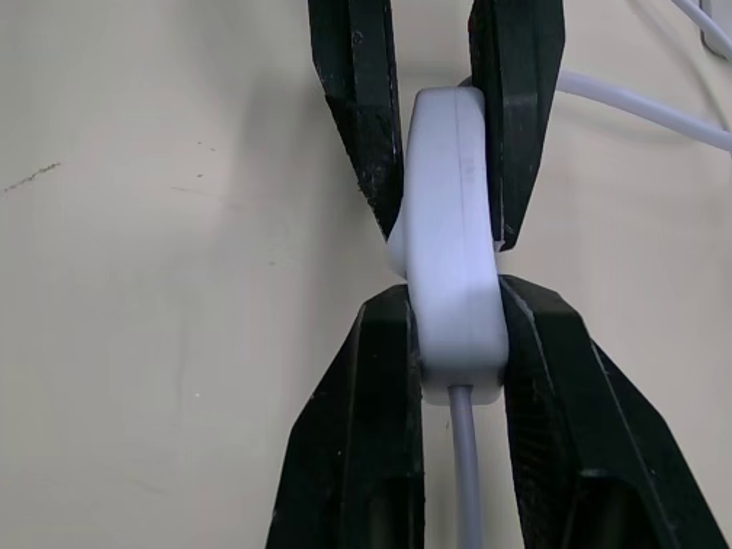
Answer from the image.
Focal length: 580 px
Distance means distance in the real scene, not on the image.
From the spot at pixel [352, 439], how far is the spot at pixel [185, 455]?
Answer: 86 mm
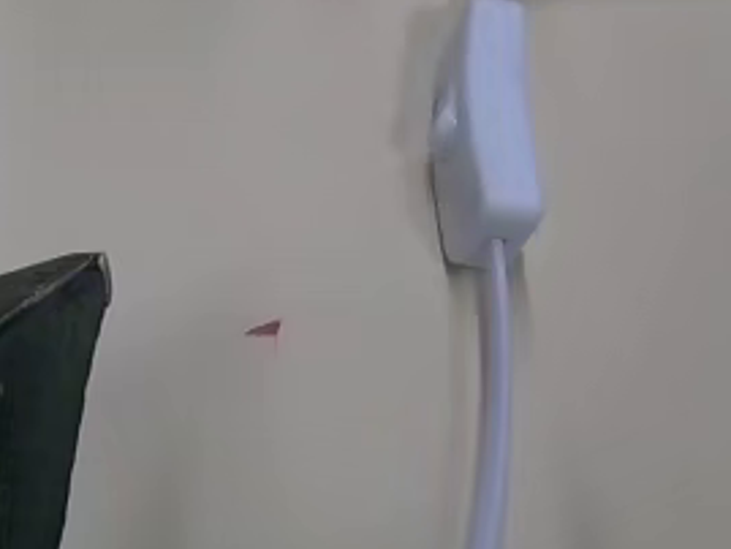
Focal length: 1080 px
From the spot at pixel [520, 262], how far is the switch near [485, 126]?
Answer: 30 mm
